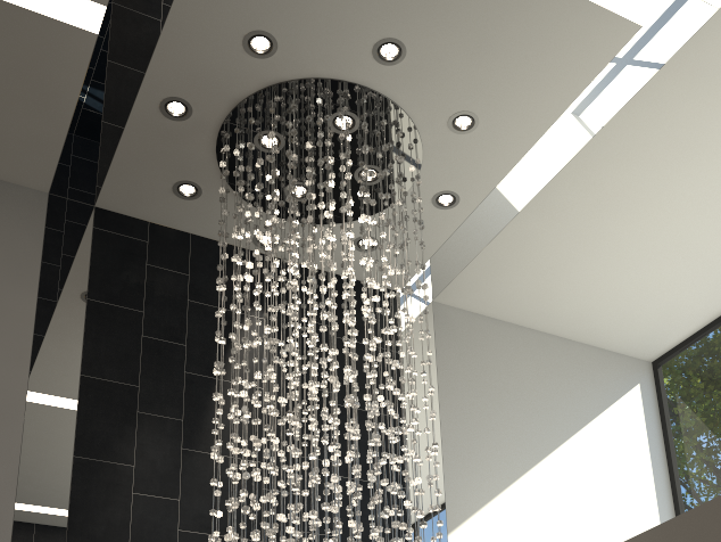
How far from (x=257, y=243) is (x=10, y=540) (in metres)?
2.81

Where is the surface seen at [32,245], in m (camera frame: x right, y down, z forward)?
(-2.09, -0.14, 6.59)

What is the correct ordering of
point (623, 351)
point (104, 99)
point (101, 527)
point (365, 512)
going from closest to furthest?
point (101, 527)
point (104, 99)
point (365, 512)
point (623, 351)

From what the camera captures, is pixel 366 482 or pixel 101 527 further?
pixel 366 482

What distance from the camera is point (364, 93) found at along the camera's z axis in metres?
6.19

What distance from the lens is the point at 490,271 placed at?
302 inches

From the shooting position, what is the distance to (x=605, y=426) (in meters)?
8.14

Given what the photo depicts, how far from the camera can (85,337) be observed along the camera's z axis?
6390 millimetres

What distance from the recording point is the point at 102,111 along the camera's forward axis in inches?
247

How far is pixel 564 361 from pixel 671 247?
138 centimetres

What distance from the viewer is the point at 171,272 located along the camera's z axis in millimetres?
6963

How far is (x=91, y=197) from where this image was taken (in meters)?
6.90

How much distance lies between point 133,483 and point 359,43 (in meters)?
2.86

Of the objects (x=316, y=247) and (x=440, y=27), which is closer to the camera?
(x=440, y=27)

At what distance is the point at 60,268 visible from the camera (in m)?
6.59

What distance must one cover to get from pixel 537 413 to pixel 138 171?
11.5 ft

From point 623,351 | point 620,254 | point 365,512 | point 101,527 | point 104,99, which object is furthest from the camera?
point 623,351

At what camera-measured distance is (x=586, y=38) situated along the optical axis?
19.3 ft

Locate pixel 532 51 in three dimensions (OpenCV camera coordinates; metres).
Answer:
(0.98, -1.19, 5.97)

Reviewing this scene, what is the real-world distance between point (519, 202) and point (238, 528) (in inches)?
116

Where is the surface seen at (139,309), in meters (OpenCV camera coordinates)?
(-1.46, 0.26, 6.69)

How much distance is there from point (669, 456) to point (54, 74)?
219 inches

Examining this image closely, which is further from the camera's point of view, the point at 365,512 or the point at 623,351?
the point at 623,351
